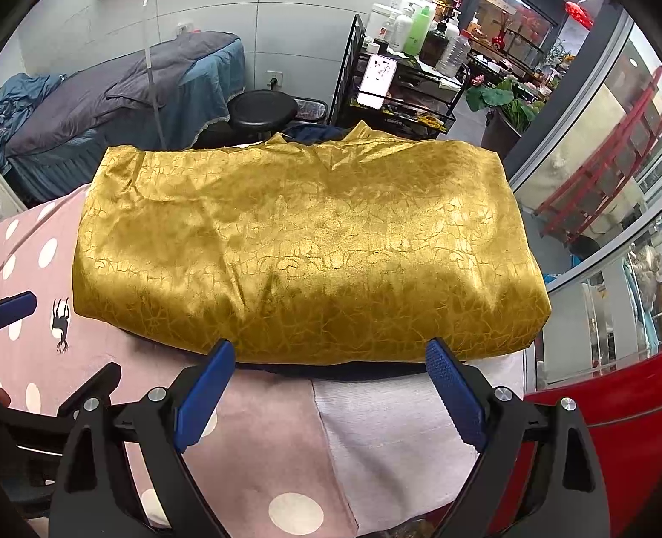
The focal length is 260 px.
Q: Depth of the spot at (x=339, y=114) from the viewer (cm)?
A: 72 cm
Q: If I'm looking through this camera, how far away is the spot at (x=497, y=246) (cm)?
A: 22 cm
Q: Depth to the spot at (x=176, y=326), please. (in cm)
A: 19 cm
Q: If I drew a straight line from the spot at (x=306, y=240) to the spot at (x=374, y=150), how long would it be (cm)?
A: 14 cm
